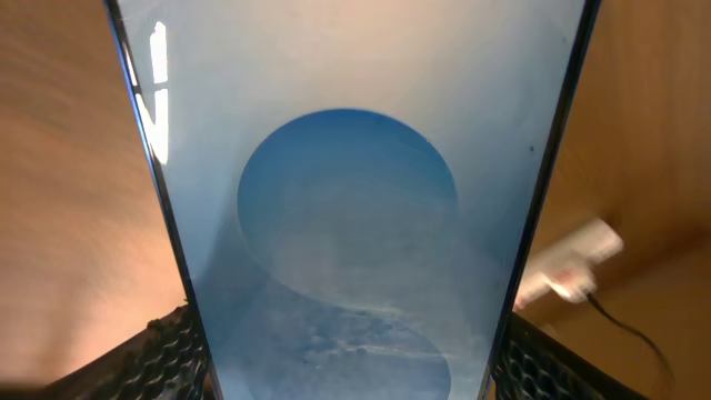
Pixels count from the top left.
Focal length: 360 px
### From the tips of the fingers, how far is it to the phone at pixel (351, 121)? Tell me briefly.
I'd put it at 2.2 inches.

